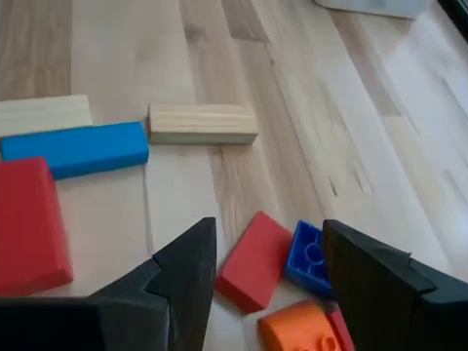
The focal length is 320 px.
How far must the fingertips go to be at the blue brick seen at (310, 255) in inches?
3.6 inches.
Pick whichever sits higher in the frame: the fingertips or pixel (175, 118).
Pixel (175, 118).
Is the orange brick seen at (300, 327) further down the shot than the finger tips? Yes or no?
Yes.
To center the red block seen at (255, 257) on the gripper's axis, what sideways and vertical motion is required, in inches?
Left by 0.1 inches and down by 2.0 inches.
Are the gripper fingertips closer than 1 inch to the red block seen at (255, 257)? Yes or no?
No.
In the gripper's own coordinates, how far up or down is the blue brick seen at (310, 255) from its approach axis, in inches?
Down by 2.2 inches.
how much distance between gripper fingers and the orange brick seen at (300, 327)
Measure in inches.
3.4 inches.
